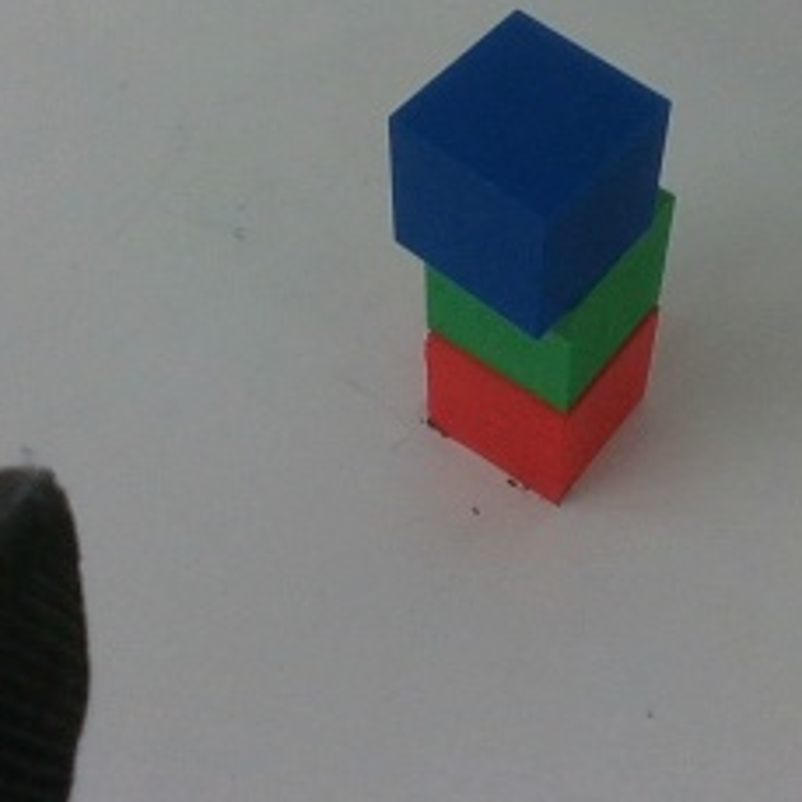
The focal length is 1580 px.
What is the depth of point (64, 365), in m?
0.50
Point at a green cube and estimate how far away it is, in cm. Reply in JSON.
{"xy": [555, 362], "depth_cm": 41.9}
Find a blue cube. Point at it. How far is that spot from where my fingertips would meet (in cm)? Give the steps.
Where the fingertips would meet: at (554, 607), depth ≈ 11.9 cm
Blue cube: at (530, 134), depth ≈ 37.3 cm
Ahead = object depth − fingertip depth = 37.3 − 11.9 = 25.4 cm
Right of the fingertips ≈ 1.0 cm
Down from the fingertips ≈ -4.3 cm
Distance = √(ahead² + right² + down²) = √(25.4² + 1.0² + (-4.3)²) = 25.8 cm
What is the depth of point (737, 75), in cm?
59.8
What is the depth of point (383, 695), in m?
0.44
